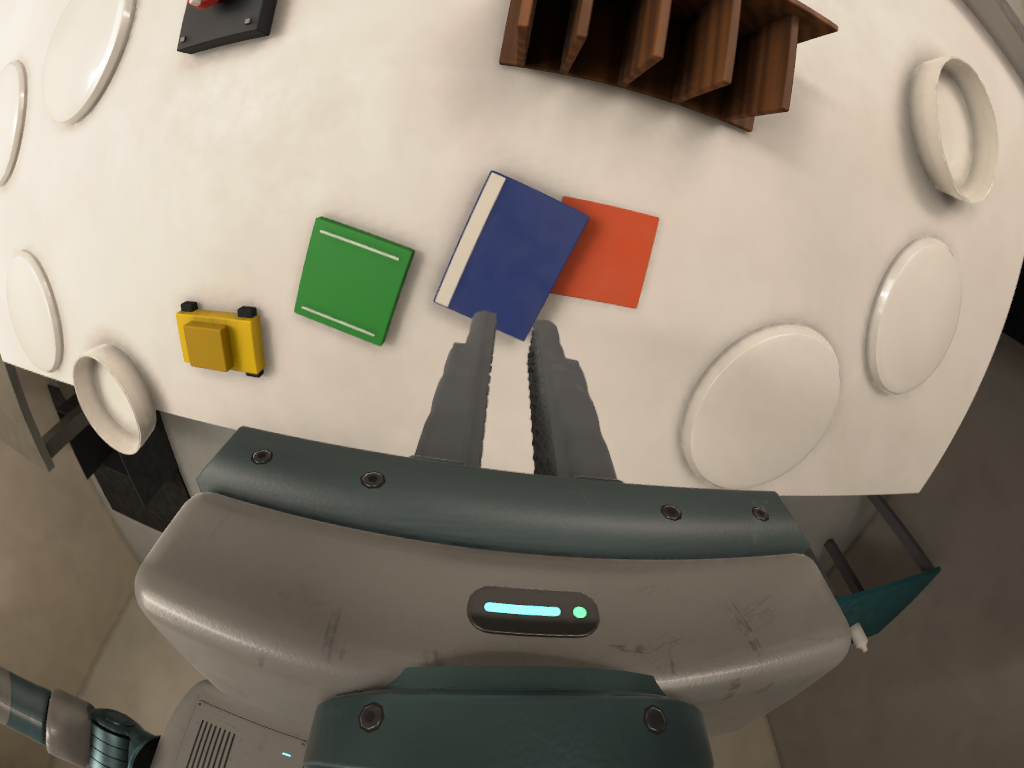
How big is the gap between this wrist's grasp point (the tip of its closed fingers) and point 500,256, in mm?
186

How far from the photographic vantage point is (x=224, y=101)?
0.291m

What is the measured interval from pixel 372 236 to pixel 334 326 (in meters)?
0.108

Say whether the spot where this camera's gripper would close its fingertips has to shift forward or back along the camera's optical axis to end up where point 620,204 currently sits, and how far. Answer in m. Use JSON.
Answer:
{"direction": "forward", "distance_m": 0.155}

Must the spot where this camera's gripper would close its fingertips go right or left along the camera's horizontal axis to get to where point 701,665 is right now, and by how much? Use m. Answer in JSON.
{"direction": "right", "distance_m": 0.027}

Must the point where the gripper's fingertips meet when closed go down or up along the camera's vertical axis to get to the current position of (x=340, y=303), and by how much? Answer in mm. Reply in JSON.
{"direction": "up", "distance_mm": 61}

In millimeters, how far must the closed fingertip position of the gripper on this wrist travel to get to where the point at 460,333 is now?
231

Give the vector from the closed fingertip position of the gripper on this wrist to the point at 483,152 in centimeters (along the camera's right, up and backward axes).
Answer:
(-2.7, 19.4, -13.3)

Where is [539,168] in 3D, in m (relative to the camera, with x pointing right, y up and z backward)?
(0.026, 0.203, -0.347)

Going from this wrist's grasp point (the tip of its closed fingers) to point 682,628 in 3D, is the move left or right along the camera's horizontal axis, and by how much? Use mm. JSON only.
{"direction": "right", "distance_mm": 26}

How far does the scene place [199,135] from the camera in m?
0.306

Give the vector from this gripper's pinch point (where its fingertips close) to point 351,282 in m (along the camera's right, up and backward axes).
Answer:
(-0.164, 0.080, -0.179)

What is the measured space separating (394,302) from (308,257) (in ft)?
0.347

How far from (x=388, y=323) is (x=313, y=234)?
0.124m

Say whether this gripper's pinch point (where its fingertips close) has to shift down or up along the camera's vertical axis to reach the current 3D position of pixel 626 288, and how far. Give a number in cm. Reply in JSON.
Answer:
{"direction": "up", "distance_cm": 7.5}

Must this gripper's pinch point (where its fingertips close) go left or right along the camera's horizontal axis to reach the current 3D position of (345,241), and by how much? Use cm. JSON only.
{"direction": "left", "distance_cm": 16.5}

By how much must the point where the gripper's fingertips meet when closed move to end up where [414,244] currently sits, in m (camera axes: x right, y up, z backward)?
(-0.098, 0.116, -0.176)

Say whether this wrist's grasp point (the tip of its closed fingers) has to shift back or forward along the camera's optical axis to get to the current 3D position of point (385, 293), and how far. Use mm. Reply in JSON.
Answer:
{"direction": "forward", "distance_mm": 185}

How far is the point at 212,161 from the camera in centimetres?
32.4

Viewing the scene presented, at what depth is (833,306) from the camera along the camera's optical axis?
402mm
